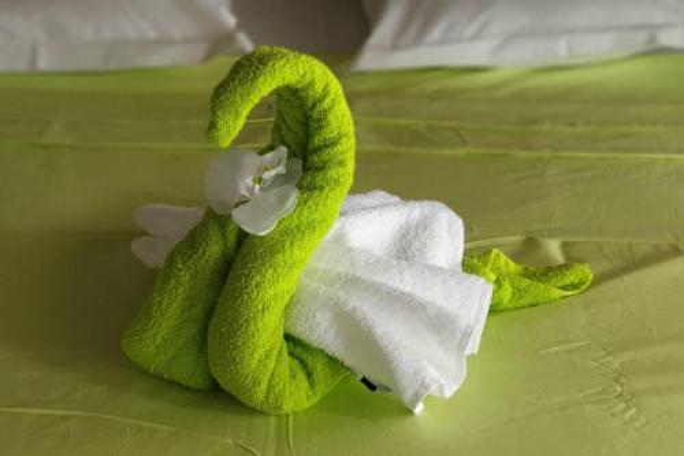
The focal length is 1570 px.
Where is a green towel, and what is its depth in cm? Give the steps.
Pixel: (261, 273)
Edges: (200, 388), (348, 108)
Apparent size = √((348 − 200)² + (388 − 108)²) = 317 px
True size ≈ 31.0 cm
Depth = focal length × true size ÷ apparent size = 1570 × 31.0 ÷ 317 = 153.5 cm
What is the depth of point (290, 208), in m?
1.504
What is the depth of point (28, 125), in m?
2.097
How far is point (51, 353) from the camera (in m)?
1.649
